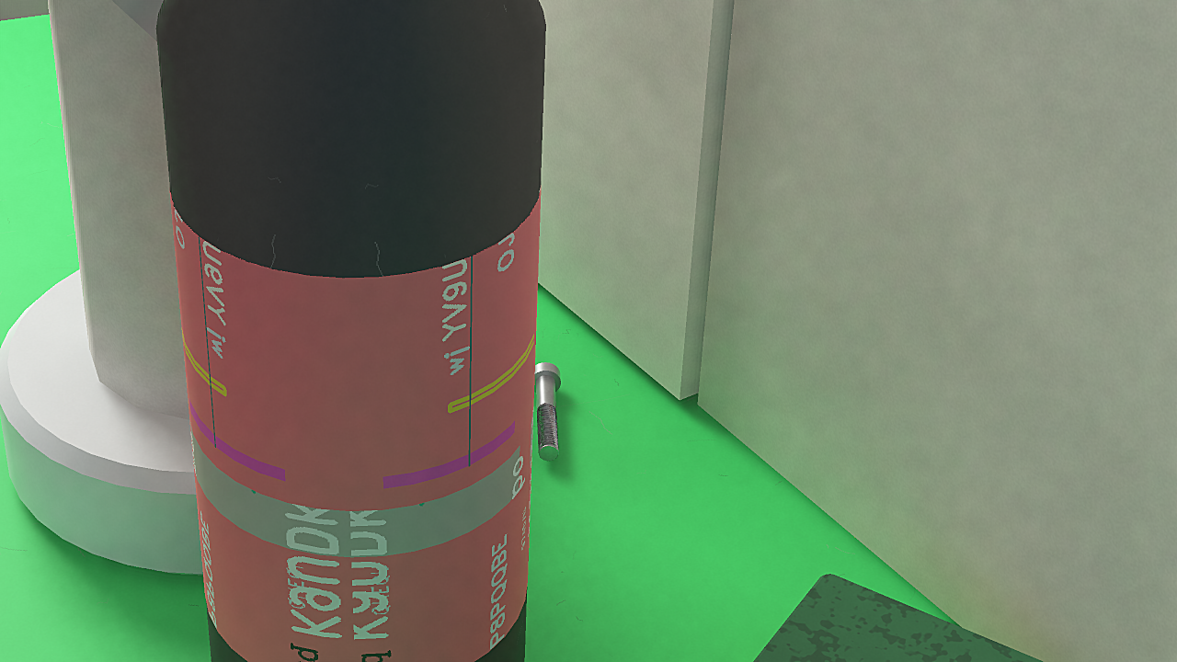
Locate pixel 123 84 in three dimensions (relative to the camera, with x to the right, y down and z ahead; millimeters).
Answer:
(-111, -59, 480)

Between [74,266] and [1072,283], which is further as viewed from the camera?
[74,266]

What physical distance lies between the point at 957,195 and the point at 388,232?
0.162 m

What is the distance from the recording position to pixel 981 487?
50.6 cm

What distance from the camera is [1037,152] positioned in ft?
1.488

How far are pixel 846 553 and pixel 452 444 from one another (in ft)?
0.572

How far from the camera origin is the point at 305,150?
369 mm

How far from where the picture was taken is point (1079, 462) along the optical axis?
0.473m

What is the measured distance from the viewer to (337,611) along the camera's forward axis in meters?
0.433

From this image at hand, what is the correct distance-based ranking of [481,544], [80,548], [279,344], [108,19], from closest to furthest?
[279,344]
[481,544]
[108,19]
[80,548]

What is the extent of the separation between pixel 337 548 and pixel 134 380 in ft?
0.435

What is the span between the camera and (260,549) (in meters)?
0.429

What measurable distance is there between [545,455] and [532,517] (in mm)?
24

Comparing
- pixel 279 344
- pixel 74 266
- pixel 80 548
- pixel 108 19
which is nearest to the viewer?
pixel 279 344

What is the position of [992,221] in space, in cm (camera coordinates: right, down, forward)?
(9.5, -2.6, 47.3)

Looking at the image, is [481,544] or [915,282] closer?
[481,544]

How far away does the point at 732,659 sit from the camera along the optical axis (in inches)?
20.38

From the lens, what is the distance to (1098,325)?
45.4cm

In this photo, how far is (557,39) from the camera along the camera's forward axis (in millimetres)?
598

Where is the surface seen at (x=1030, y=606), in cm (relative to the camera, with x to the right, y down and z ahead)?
(11.1, 6.9, 50.4)

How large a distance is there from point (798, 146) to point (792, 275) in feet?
0.126

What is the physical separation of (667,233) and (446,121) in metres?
0.215

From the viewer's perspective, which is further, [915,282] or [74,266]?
[74,266]
